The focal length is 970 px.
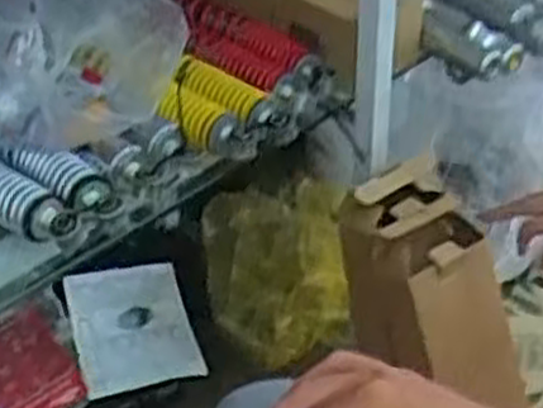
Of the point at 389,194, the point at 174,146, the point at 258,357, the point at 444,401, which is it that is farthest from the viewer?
the point at 258,357

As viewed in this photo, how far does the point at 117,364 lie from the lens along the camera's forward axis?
1.11 meters

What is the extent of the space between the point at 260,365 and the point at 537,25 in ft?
1.60

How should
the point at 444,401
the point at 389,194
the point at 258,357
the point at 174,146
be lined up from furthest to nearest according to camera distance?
the point at 258,357 > the point at 389,194 > the point at 174,146 > the point at 444,401

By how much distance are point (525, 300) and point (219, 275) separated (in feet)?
1.44

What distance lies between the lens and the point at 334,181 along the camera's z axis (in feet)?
3.90

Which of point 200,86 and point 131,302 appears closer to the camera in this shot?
point 200,86

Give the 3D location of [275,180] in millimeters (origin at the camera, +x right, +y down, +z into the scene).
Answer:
(4, -28, 1155)

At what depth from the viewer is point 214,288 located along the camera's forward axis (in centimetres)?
120.2

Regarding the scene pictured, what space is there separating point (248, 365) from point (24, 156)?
440 mm

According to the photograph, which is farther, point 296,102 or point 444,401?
point 296,102

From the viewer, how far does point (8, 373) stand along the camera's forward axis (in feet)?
3.31

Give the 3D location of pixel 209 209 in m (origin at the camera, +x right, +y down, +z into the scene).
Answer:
(-0.073, 0.007, 1.138)

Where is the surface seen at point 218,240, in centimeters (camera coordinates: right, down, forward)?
(-6.4, 4.3, 116.7)

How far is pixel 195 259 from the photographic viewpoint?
1181 mm

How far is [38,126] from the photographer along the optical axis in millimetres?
794

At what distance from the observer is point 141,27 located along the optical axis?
2.789 ft

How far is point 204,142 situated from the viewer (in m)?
0.85

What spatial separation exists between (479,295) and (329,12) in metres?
0.30

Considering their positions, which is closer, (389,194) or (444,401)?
(444,401)

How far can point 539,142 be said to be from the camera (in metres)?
1.20

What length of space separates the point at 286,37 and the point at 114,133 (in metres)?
0.22

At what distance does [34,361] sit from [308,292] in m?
0.32
